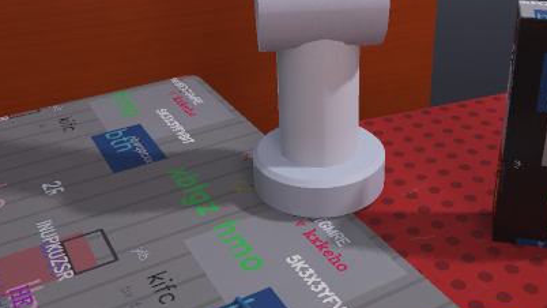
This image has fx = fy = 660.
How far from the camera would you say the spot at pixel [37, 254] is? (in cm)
about 50.1 centimetres
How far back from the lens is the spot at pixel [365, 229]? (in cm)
about 50.5 centimetres
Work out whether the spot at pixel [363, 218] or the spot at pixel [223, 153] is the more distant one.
the spot at pixel [223, 153]
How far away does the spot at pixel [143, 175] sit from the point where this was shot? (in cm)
about 58.9 centimetres
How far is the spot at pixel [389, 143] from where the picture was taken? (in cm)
about 61.7 centimetres
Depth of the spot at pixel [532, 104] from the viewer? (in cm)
about 42.3 centimetres
